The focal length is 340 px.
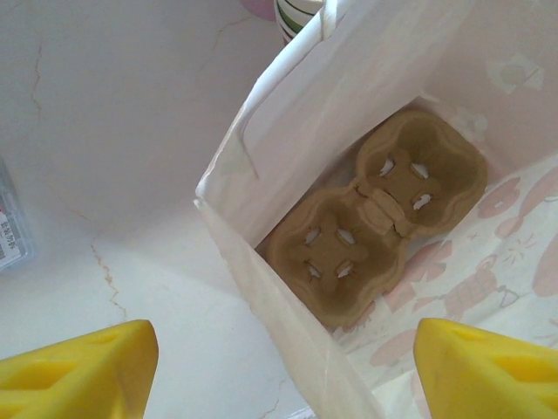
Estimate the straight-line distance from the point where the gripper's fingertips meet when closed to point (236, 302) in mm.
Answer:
247

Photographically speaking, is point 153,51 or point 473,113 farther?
point 153,51

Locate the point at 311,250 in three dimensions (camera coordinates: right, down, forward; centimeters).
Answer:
(3.1, 3.9, 33.0)

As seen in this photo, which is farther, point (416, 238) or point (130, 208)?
point (130, 208)

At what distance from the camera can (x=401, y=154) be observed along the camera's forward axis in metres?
0.336

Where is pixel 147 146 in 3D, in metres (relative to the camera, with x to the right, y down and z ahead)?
(-0.140, -0.067, 0.364)

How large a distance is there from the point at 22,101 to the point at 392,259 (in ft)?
1.400

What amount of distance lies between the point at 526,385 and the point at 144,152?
367mm

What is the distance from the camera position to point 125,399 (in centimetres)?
7.8

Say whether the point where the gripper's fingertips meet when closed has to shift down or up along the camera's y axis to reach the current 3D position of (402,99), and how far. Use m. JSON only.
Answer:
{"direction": "up", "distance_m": 0.129}

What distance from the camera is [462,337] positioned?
0.078 meters

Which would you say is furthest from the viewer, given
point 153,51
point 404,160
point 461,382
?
point 153,51

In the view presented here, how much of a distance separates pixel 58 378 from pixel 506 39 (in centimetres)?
28.8

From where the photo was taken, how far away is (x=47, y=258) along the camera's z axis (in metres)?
0.345

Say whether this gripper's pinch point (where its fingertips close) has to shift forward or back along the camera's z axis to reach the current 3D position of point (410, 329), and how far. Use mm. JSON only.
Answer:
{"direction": "forward", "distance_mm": 144}

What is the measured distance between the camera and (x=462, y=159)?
303 millimetres

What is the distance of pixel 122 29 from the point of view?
39.3 cm

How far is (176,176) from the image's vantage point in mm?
357

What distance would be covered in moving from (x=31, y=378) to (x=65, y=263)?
1.055ft

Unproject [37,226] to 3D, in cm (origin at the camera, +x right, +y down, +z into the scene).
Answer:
(-25.0, 1.8, 35.2)

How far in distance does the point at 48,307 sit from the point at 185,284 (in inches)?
5.46

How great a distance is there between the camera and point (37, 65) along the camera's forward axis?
387mm

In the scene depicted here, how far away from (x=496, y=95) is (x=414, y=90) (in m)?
0.062

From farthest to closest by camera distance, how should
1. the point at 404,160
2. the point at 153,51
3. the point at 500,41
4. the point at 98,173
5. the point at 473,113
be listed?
the point at 153,51
the point at 98,173
the point at 404,160
the point at 473,113
the point at 500,41

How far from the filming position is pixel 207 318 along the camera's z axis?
0.329 meters

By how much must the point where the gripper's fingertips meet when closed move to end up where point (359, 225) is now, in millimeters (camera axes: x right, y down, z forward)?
(69, -20, 210)

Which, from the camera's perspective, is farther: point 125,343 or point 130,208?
point 130,208
